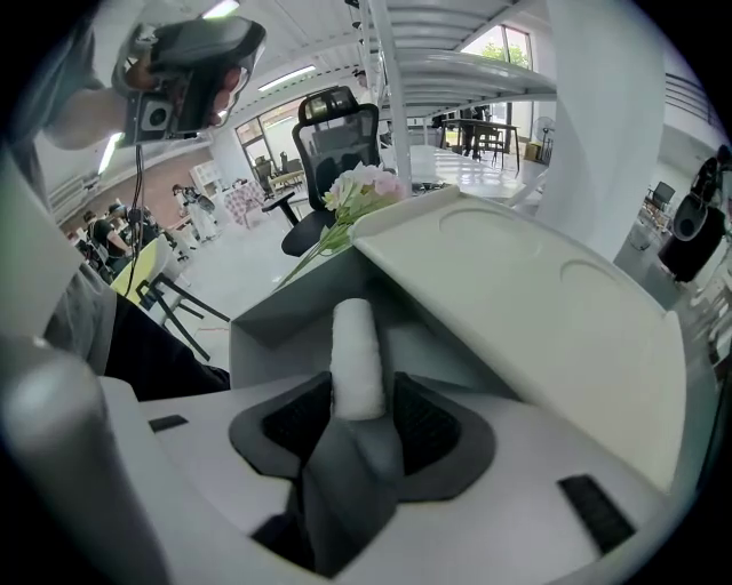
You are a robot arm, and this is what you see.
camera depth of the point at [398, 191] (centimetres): 22.1
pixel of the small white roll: [357, 349]
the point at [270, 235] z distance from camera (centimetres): 229.5
